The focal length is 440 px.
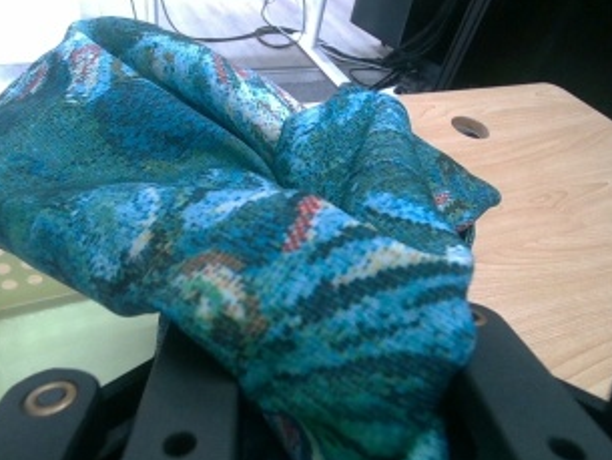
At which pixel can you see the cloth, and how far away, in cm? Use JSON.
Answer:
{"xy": [247, 207], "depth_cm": 7.0}

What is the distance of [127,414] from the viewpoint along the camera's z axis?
69mm

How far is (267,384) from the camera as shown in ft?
0.212

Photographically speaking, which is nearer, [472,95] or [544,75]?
[472,95]

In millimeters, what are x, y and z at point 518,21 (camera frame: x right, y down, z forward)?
(710, -701, 1512)

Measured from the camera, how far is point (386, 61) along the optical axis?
2.037 m

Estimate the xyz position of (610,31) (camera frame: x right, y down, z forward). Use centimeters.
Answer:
(83.7, -54.8, 126.3)

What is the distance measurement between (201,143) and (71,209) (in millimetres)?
28

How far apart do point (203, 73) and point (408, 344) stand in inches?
2.70

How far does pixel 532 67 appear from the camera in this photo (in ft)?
4.915

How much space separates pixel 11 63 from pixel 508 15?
1719 millimetres

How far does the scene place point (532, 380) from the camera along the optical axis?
0.211ft

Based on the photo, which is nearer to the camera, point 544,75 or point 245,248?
point 245,248

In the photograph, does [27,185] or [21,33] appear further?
[21,33]

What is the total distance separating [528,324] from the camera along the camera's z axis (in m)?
0.362

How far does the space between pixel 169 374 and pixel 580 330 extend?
0.394 m

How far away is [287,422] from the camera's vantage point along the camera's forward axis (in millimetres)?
68

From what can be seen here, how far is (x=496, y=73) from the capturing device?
162.7cm
